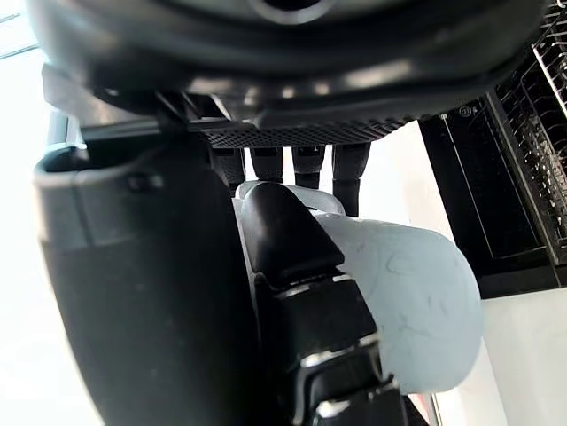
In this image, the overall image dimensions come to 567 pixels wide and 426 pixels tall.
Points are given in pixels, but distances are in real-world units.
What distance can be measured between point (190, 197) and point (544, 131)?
0.481m

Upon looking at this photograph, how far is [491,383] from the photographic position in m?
0.253

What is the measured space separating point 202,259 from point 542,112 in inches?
19.62

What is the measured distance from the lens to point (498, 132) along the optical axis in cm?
35.7

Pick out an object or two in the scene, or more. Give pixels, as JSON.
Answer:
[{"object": "cup", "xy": [416, 306]}]

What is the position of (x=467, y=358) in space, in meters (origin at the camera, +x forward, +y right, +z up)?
(0.083, 0.055, -0.043)

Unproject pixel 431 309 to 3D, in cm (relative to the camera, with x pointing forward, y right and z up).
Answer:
(8.3, 4.4, -2.8)

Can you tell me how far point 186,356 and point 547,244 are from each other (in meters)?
0.409

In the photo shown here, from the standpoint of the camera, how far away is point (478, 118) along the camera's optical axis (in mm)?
363

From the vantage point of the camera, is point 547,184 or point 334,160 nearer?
point 334,160

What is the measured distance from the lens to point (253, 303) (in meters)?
0.064

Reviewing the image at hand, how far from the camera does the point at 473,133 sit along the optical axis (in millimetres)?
356

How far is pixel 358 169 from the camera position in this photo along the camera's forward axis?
0.129 metres

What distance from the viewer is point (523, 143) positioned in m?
0.352

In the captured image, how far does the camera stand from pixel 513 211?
324 mm

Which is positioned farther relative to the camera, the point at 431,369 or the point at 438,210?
the point at 438,210

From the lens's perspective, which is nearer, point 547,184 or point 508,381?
point 508,381
